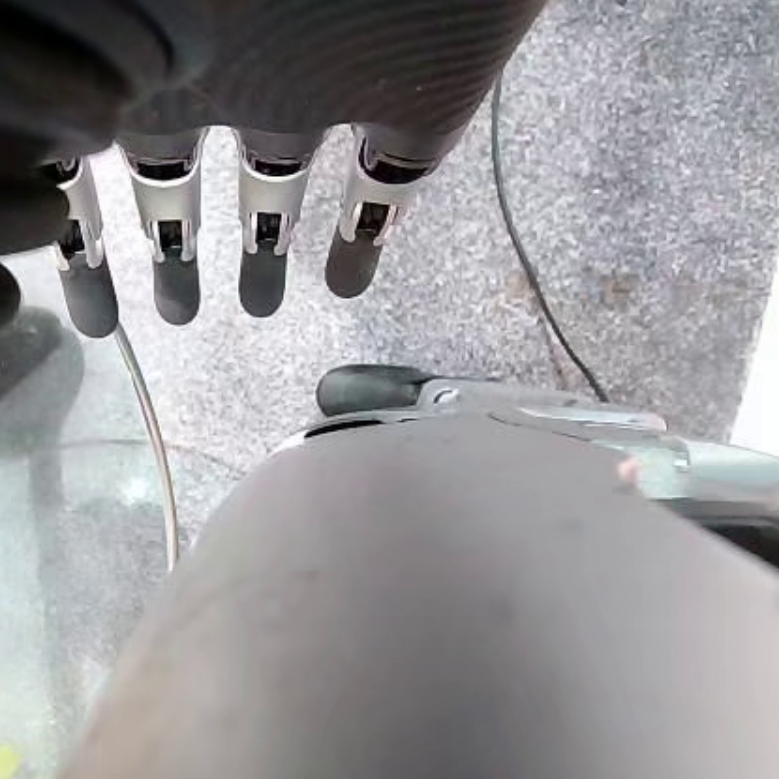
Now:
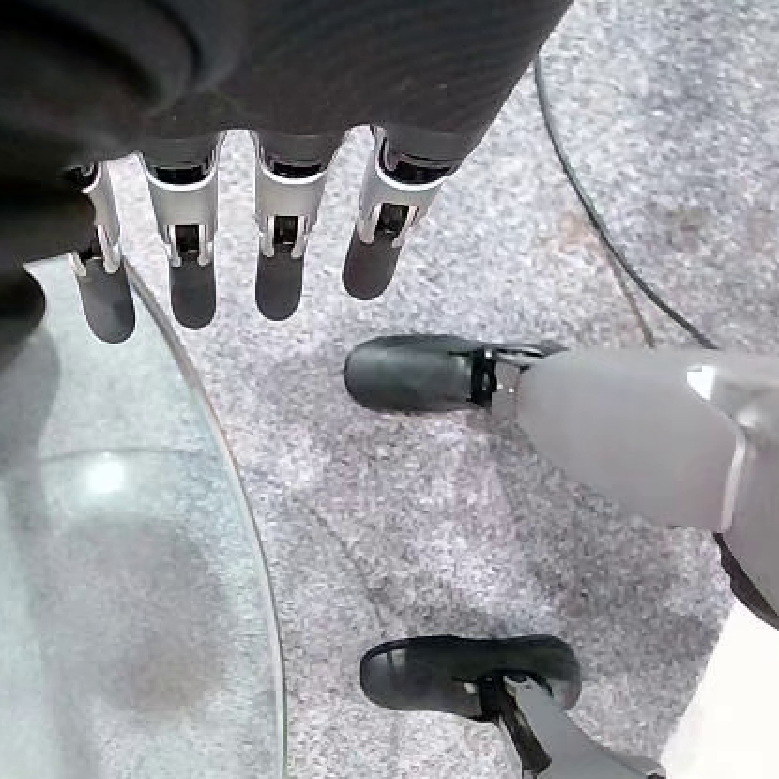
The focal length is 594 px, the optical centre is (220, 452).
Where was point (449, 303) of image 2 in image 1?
[410, 339]
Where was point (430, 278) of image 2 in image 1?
[395, 318]
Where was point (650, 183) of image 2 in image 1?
[587, 250]
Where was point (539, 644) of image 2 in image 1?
hidden
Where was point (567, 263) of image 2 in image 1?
[512, 314]
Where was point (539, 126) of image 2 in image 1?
[493, 197]
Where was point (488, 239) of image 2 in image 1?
[446, 288]
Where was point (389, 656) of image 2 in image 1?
hidden
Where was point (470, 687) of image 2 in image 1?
hidden
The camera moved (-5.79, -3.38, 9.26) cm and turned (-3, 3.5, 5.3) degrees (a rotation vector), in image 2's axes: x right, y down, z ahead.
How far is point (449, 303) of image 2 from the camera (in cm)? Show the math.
Same point in image 1: (410, 339)
Lens distortion: small
With the camera's turn undone = (410, 339) rotated by (3, -3.5, -5.3) degrees = (360, 293)
Shift in x = 360 - 449 = -89 px
Pixels from centre = 360 - 220 = 140 px
Depth = (focal length * move right - pixels from centre * move ahead) / shift = (594 * (-5.79) - 140 * 9.26) / (-89) = (-3439.26 - 1296.4) / (-89) = -4735.66 / (-89) = 53.2 cm
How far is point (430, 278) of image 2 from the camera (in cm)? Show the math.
Same point in image 1: (395, 318)
Lens distortion: small
With the camera's turn undone = (395, 318) rotated by (3, -3.5, -5.3) degrees = (344, 273)
Shift in x = 344 - 430 = -86 px
Pixels from centre = 344 - 220 = 124 px
Depth = (focal length * move right - pixels from centre * move ahead) / shift = (594 * (-5.79) - 124 * 9.26) / (-86) = (-3439.26 - 1148.24) / (-86) = -4587.5 / (-86) = 53.3 cm
